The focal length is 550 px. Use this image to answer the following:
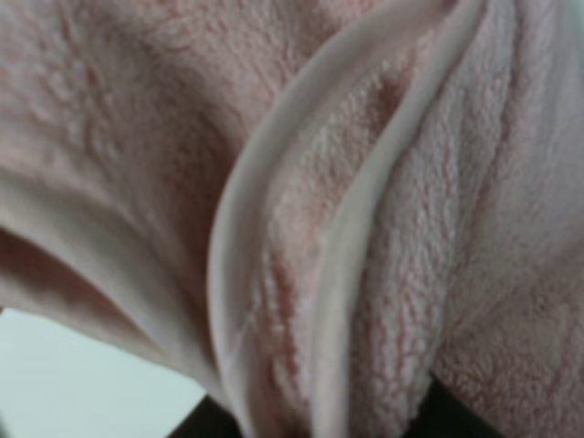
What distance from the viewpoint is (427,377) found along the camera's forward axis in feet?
0.296

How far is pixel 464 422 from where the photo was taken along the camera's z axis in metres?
0.082

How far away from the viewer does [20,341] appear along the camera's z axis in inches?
9.86

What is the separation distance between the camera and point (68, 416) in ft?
0.834

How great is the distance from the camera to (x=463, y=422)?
0.267 ft

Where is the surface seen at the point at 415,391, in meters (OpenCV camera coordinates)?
(0.019, 0.027, 0.088)

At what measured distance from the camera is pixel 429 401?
0.087m

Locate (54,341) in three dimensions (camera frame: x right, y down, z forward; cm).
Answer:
(-10.8, 5.4, 25.0)

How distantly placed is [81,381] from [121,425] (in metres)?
0.027

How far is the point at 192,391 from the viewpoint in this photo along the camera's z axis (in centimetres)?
25.1

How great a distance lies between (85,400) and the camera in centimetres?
25.3

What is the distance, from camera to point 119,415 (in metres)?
0.253

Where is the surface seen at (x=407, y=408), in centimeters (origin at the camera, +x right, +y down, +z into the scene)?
(1.7, 2.8, 8.5)
